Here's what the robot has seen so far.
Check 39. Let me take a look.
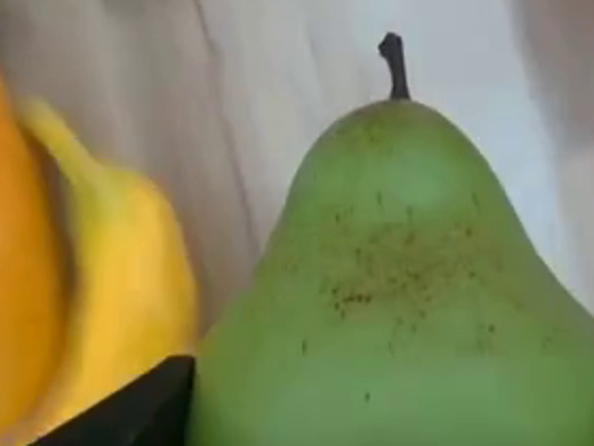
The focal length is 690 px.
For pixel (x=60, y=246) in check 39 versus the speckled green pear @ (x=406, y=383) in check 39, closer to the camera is the speckled green pear @ (x=406, y=383) in check 39.
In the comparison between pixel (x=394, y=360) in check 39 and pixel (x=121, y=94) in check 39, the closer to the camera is pixel (x=394, y=360) in check 39.
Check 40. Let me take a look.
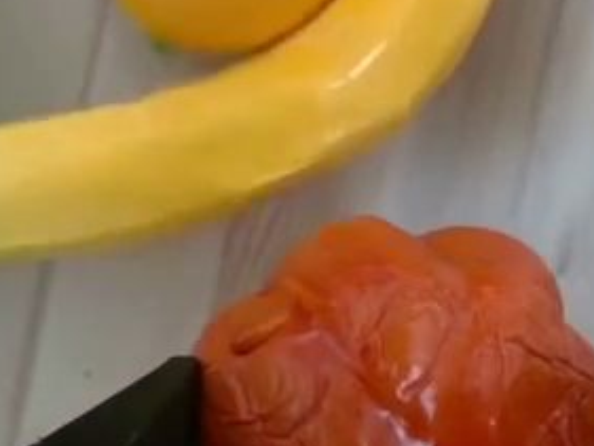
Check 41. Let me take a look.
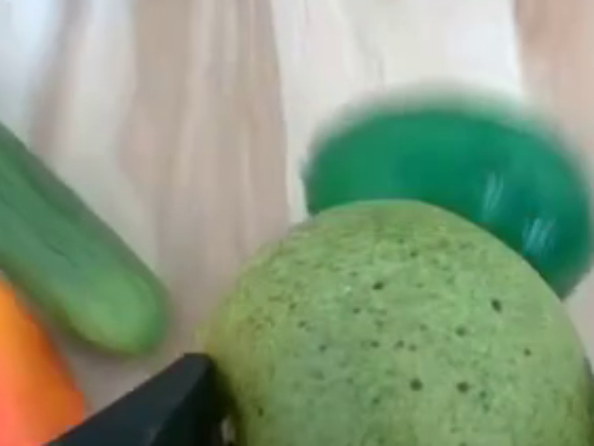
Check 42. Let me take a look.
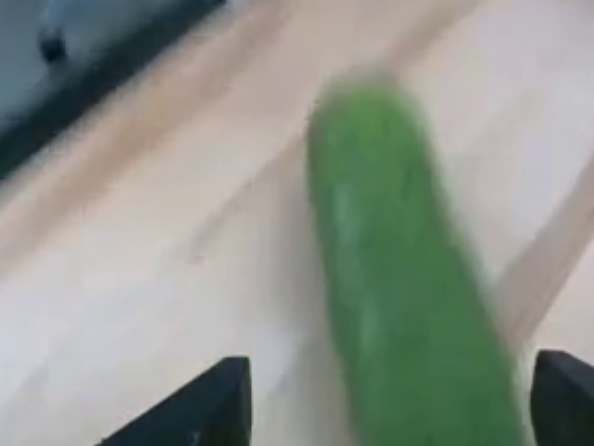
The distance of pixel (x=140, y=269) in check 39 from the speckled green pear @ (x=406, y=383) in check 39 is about 13.7 centimeters.
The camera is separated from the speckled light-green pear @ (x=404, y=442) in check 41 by 8.1 centimeters.
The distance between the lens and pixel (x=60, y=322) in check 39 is 20.1 centimeters.
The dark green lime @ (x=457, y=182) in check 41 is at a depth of 18.5 centimeters.
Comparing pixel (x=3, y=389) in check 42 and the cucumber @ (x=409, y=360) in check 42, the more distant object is pixel (x=3, y=389) in check 42.
